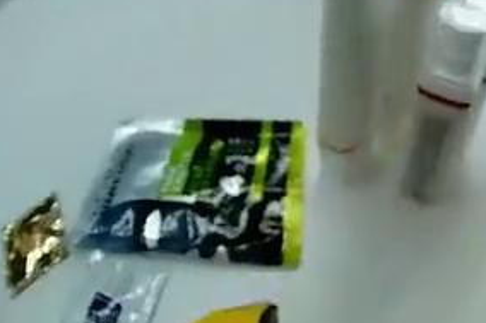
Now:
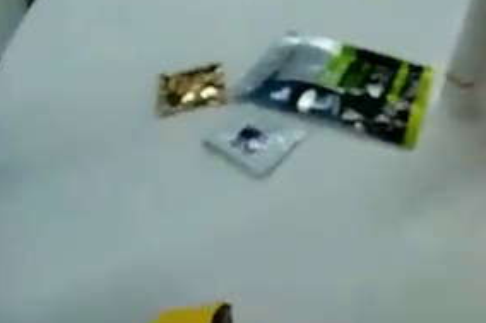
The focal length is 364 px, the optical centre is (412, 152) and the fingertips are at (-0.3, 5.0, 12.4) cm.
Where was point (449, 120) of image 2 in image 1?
[341, 190]
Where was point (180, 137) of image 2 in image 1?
out of view
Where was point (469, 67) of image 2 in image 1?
[346, 125]
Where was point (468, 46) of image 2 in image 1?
[337, 97]
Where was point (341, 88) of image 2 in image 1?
[189, 196]
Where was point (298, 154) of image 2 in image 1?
[160, 317]
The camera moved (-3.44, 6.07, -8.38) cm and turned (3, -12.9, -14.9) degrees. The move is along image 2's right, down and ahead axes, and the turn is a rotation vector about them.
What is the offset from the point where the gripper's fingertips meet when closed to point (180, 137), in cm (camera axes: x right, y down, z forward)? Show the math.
In image 1: out of view, so can't triangulate
Estimated depth ≈ 23.0 cm
Right of the camera ≈ -17.3 cm
Down from the camera ≈ -1.1 cm
From the fingertips = (right, down, depth) − fingertips = (-17.3, -1.1, 23.0) − (-0.3, 5.0, 12.4) = (-17.0, -6.1, 10.6) cm
Between the fingers? no
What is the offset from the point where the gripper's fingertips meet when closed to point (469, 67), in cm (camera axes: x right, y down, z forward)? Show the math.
In image 1: (346, 125)
Lens distortion: small
Corrected for the turn = (346, 125) rotated by (-3, 12.9, 14.9) degrees = (434, 139)
Disparity in y = 139 − 67 = 72 px
Pixels from centre = 139 − 152 = -13 px
Depth = (focal length × move down − pixels from centre × move ahead) / disparity = (364 × 6.07 − (-13) × (-8.38)) / 72 = (2209.48 − 108.94) / 72 = 2100.54 / 72 = 29.2 cm
Right of the camera ≈ 4.7 cm
Down from the camera ≈ -7.0 cm
From the fingertips = (right, down, depth) − fingertips = (4.7, -7.0, 29.2) − (-0.3, 5.0, 12.4) = (5.0, -12.0, 16.8) cm
Between the fingers? no
